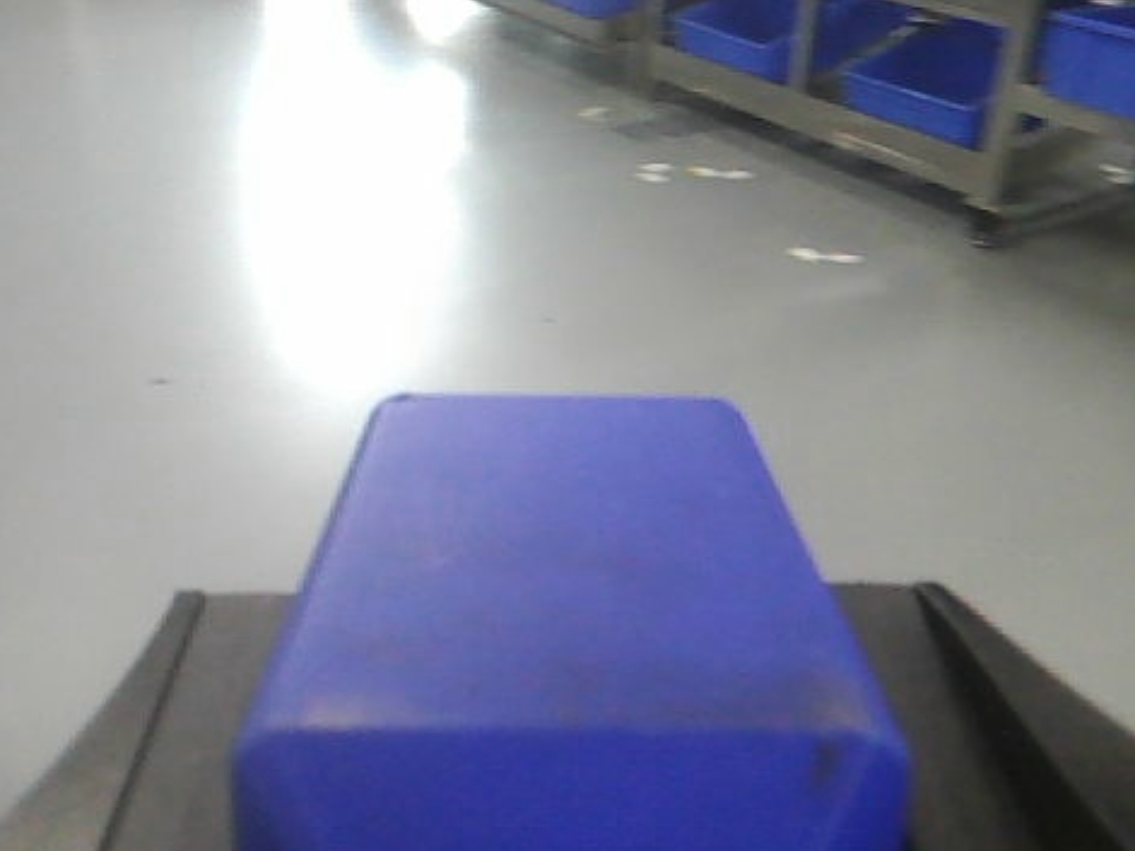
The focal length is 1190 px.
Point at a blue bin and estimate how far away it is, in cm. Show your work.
Location: (572, 719)
Opposite edges: (263, 679), (873, 679)
Size in the image = 873 - 263 = 610 px
Real size ≈ 3.9 cm
Depth = focal length * real size / size in the image = 1190 * 3.9 / 610 = 7.6 cm
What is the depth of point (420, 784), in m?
0.070
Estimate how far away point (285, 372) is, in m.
2.156
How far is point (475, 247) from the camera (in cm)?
266.3
